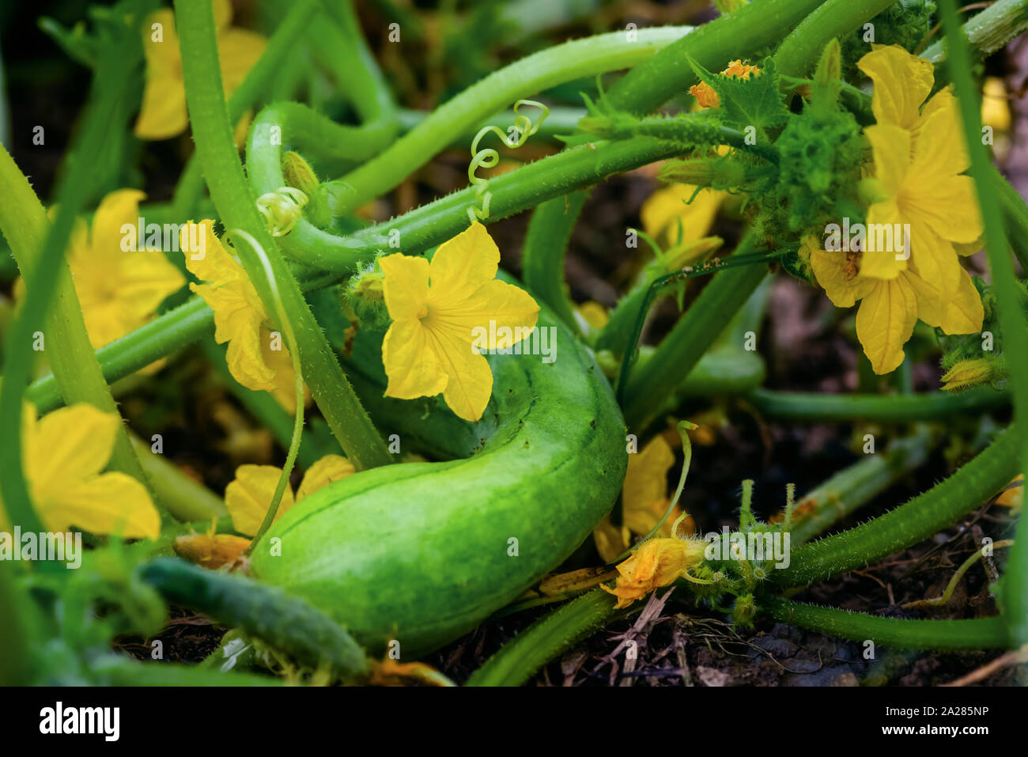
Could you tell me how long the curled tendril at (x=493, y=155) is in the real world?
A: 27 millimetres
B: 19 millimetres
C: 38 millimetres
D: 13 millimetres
C
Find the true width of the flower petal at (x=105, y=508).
14 millimetres
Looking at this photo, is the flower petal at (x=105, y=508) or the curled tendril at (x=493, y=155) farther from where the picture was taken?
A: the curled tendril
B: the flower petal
A
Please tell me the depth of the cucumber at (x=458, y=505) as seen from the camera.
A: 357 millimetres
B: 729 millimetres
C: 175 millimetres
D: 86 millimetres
A
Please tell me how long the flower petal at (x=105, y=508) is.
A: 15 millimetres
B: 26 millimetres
B
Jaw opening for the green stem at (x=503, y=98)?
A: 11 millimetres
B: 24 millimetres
A
